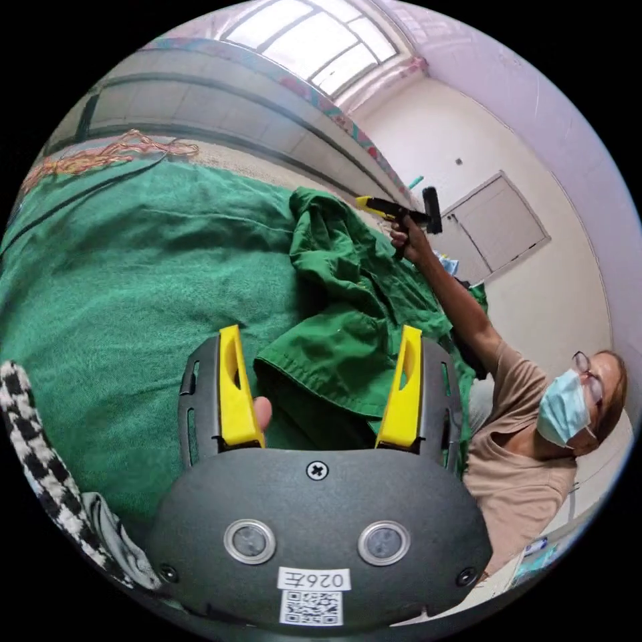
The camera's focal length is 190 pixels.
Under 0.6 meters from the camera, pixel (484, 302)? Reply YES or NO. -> NO
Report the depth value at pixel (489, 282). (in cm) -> roughly 219.4 centimeters
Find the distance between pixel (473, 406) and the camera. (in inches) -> roughly 25.2 inches
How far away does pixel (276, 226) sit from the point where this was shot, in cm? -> roughly 33.0 centimeters
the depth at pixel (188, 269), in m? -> roughly 0.193 meters
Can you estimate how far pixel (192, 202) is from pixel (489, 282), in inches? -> roughly 136.1 inches
